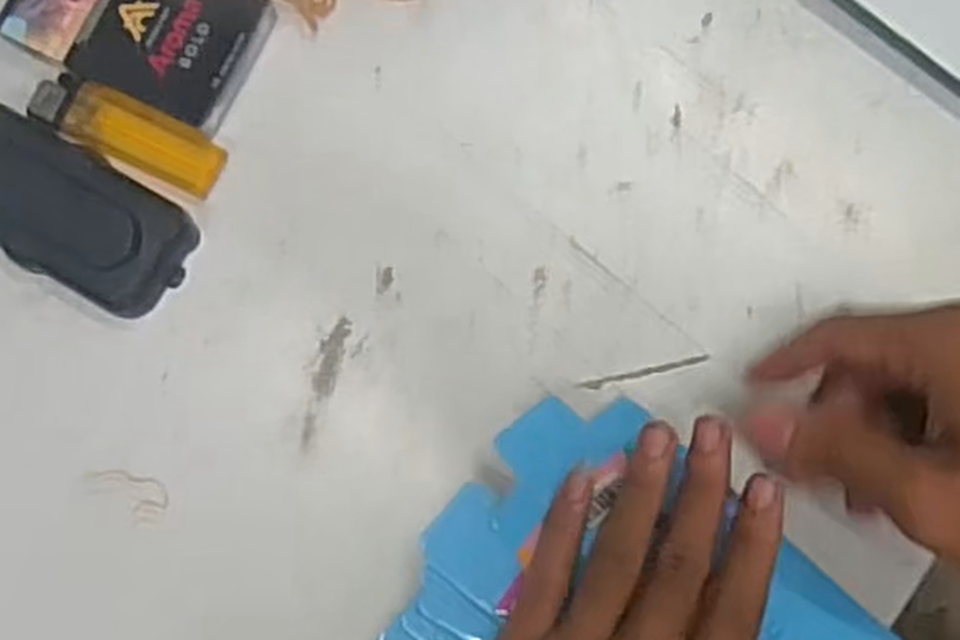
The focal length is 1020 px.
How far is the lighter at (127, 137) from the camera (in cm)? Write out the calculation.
Endpoints: (35, 88), (220, 177)
Real span ≈ 8.4 cm
Apparent span = √((220 − 35)² + (177 − 88)²) = 205 px
Distance = focal length × real span ÷ apparent span = 1020 × 8.4 ÷ 205 = 41.8 cm
